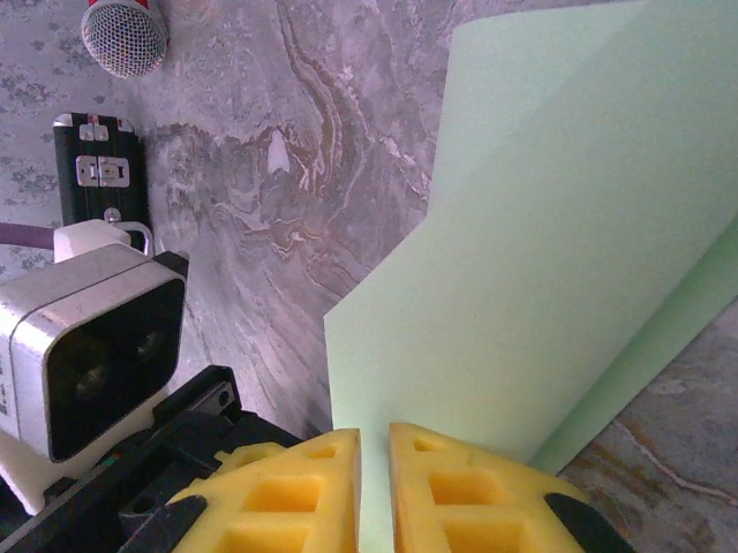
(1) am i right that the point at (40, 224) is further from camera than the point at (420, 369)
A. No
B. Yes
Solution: B
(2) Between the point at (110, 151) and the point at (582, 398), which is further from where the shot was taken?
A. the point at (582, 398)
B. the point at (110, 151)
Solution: B
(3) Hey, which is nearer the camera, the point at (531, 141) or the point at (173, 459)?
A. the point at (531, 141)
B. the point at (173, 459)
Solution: A
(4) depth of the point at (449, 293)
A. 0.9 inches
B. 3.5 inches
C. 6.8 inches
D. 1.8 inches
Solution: B
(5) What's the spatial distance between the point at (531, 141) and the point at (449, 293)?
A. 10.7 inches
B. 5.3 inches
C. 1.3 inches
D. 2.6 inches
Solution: C
